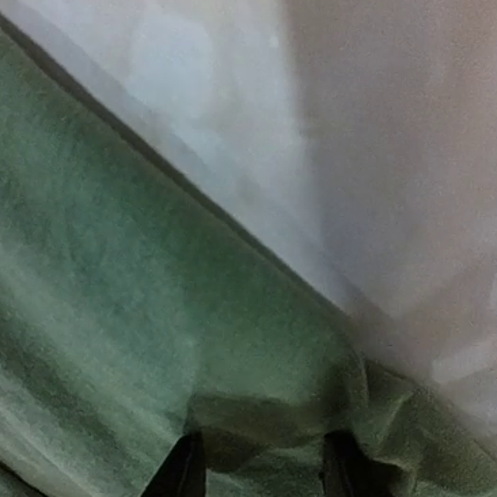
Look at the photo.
(1) How far do I shift left or right to line up with the green cloth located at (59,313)?
Solution: Left: 4.1 centimetres.
(2) How much distance separates the camera from the green cloth?
Solution: Approx. 8.5 centimetres.
